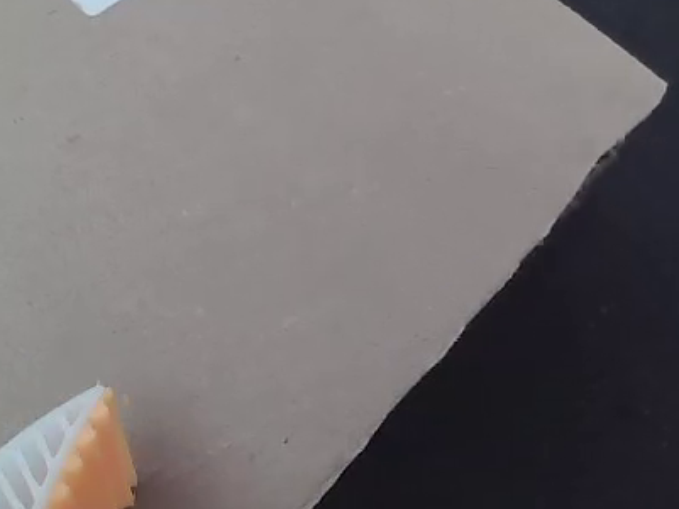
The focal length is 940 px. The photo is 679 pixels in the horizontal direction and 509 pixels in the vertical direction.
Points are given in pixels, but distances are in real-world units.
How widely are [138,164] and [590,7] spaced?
0.212 metres

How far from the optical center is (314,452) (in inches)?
6.36

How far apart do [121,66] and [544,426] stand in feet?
0.494

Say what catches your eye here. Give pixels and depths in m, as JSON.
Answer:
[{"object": "lid", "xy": [241, 178], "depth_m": 0.183}]

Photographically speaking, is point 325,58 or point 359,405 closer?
point 359,405

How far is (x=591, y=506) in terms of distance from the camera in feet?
0.817

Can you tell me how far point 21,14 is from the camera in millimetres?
190

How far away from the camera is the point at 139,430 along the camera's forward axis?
0.515 ft

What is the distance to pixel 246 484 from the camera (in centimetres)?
15.7

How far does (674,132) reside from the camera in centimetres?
31.8

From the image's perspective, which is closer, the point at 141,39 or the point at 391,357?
the point at 391,357

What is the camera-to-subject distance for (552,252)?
0.913 feet

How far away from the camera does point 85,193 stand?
174 millimetres

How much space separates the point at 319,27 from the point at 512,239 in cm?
6.5

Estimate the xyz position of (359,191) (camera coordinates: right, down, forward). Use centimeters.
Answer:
(0.4, -1.3, 18.8)

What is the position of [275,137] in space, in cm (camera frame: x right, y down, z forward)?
(-1.3, -2.4, 19.0)

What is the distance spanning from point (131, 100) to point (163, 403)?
65mm
